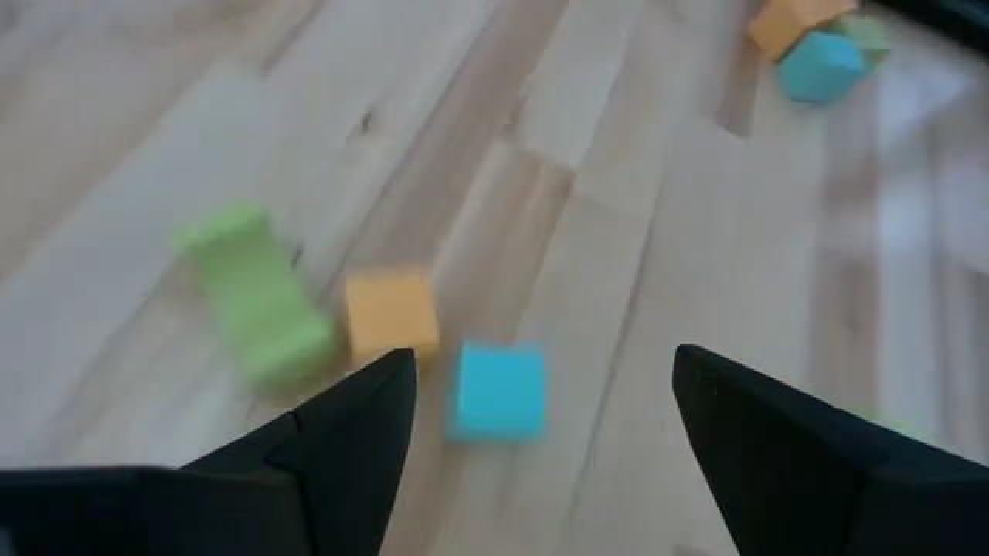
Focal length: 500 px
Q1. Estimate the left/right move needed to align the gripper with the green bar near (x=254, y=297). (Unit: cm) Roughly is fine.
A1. 10 cm to the left

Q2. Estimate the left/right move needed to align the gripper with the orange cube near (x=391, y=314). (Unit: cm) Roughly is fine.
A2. 5 cm to the left

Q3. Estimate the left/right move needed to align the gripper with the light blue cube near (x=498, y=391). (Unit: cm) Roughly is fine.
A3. 1 cm to the left

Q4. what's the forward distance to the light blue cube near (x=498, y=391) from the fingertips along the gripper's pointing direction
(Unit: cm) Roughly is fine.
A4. 5 cm

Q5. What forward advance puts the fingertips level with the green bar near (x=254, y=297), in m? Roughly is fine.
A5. 0.07 m

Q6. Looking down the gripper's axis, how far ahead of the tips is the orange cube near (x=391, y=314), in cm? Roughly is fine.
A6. 6 cm

